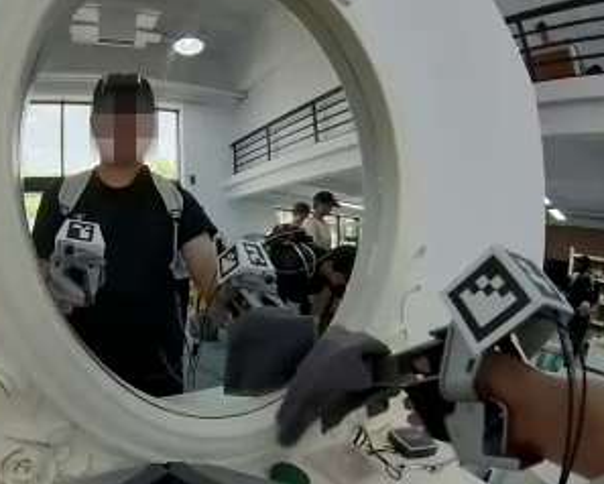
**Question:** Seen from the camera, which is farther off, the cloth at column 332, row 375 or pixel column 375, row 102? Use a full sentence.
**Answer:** Depth comparison of the cloth at column 332, row 375 and pixel column 375, row 102: the farther is pixel column 375, row 102.

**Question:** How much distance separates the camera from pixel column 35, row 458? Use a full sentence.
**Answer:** Pixel column 35, row 458 has a depth from the camera of 5.8 inches.

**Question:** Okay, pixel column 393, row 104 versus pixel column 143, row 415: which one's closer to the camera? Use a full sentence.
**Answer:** Checking pixel column 393, row 104 against pixel column 143, row 415, the one with less depth is pixel column 143, row 415.

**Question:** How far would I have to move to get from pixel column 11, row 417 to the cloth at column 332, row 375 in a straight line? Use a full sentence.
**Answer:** Going straight from pixel column 11, row 417 to the cloth at column 332, row 375 covers 12.4 inches.

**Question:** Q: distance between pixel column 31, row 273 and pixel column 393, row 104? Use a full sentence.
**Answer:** Going straight from pixel column 31, row 273 to pixel column 393, row 104 covers 19.5 inches.

